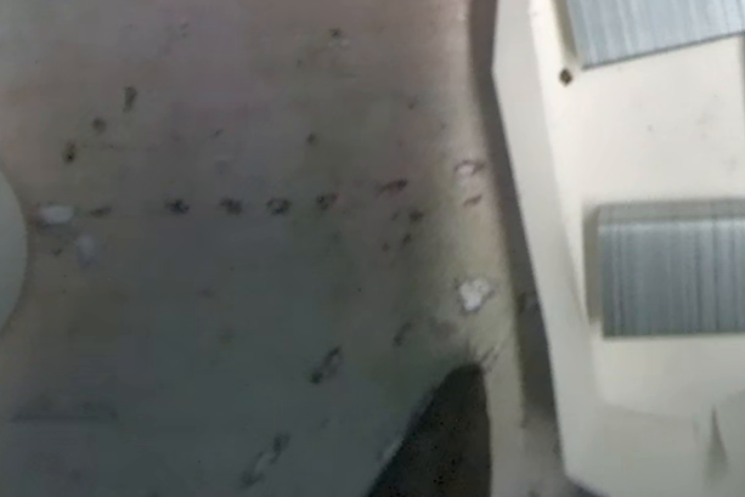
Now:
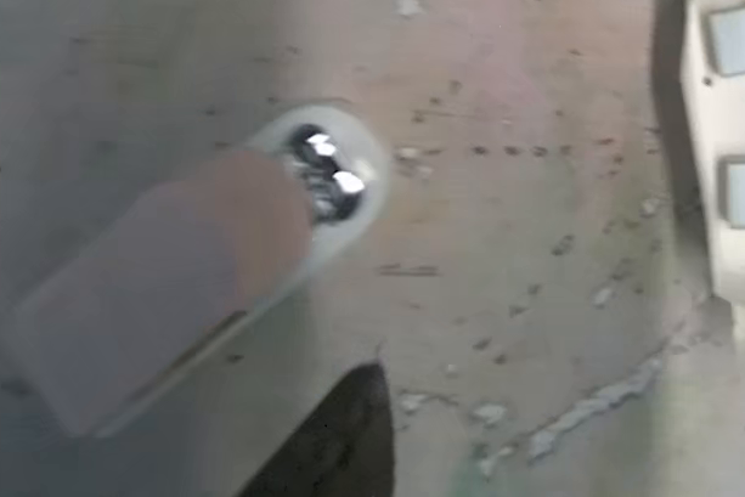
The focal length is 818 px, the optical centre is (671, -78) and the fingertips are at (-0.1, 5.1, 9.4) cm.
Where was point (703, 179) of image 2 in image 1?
[549, 250]
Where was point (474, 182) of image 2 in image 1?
[170, 262]
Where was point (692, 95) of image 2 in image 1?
[527, 100]
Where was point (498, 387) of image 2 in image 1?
out of view
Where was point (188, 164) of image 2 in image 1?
out of view
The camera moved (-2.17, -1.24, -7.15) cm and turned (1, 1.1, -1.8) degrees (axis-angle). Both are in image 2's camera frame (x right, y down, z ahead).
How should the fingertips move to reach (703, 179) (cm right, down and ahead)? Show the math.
In image 1: (549, 250)
Lens distortion: small
Without the rotation = (549, 250) rotated by (-1, -1.1, 1.8) degrees = (521, 263)
Shift in x = 521 - 703 = -182 px
Pixels from centre = 521 - 671 = -150 px
Depth = (focal length * move right - pixels from centre * move ahead) / shift = (818 * (-2.17) - (-150) * (-7.15)) / (-182) = (-1775.06 - 1072.5) / (-182) = -2847.56 / (-182) = 15.6 cm
Right of the camera ≈ 0.6 cm
Down from the camera ≈ 4.6 cm
Offset = (right, down, depth) - fingertips = (0.6, 4.6, 15.6) - (-0.1, 5.1, 9.4) = (0.7, -0.5, 6.2) cm
Between the fingers? no
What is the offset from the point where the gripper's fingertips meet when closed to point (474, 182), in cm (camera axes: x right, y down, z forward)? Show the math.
In image 1: (170, 262)
Lens distortion: small
Without the rotation = (170, 262) rotated by (-1, -1.1, 1.8) degrees = (133, 267)
Shift in x = 133 - 474 = -341 px
Pixels from centre = 133 - 671 = -538 px
Depth = (focal length * move right - pixels from centre * move ahead) / shift = (818 * (-2.17) - (-538) * (-7.15)) / (-341) = (-1775.06 - 3846.7) / (-341) = -5621.76 / (-341) = 16.5 cm
Right of the camera ≈ -3.9 cm
Down from the camera ≈ 4.9 cm
Offset = (right, down, depth) - fingertips = (-3.9, 4.9, 16.5) - (-0.1, 5.1, 9.4) = (-3.8, -0.2, 7.1) cm
Between the fingers? no
